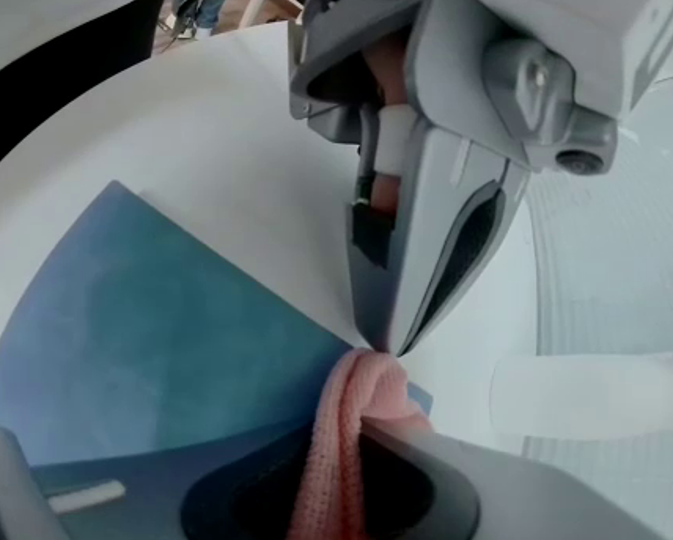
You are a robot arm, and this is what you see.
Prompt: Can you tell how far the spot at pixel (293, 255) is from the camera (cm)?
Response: 12.2 centimetres

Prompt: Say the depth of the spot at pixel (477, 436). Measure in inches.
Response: 7.6 inches

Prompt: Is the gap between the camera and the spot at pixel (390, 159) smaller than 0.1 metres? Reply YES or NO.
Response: YES

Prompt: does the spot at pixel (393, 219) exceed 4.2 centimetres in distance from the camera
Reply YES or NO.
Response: YES

